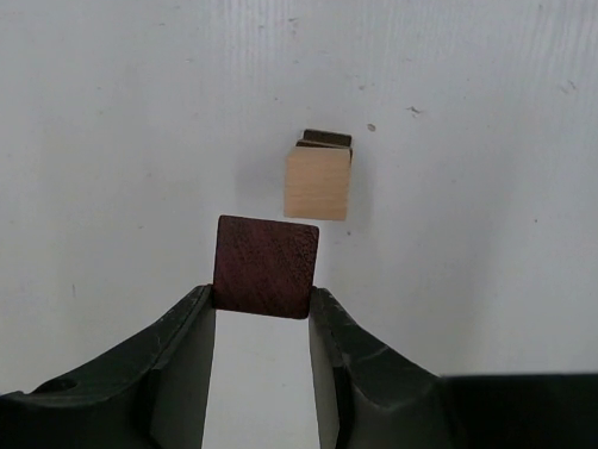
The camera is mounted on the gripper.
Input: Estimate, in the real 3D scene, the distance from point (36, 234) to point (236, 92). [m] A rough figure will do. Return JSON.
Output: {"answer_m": 0.19}
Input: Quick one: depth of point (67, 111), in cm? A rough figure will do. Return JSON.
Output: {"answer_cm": 31}
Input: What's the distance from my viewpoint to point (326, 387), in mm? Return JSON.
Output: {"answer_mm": 97}
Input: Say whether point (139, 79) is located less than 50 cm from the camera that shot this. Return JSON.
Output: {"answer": true}
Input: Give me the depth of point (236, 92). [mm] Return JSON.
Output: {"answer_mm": 294}
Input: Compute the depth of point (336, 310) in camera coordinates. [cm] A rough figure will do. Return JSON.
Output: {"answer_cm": 12}
